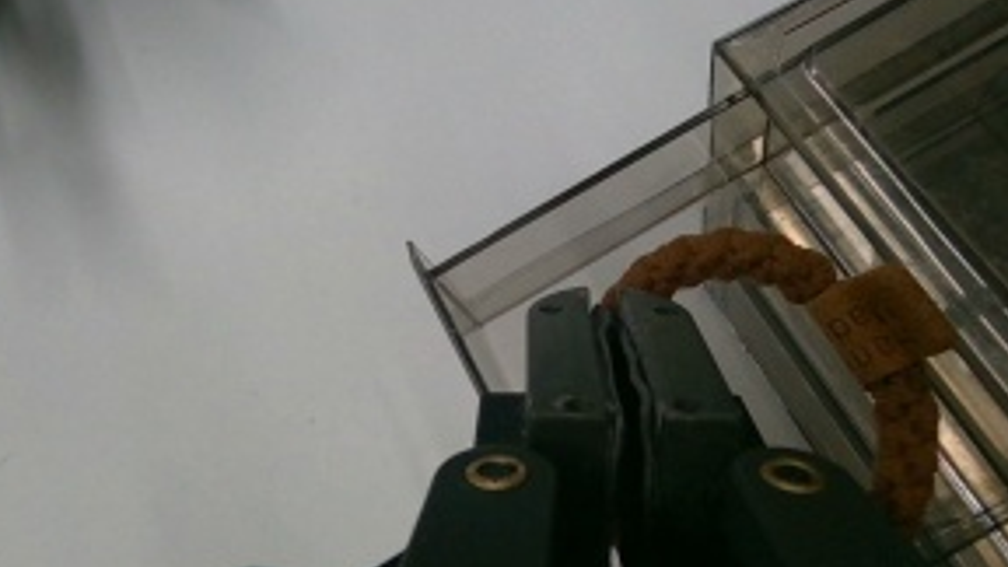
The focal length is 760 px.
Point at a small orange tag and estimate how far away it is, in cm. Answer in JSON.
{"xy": [883, 320], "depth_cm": 9.1}
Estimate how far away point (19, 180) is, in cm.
28.7
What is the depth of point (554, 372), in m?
0.086
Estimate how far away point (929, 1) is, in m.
0.126
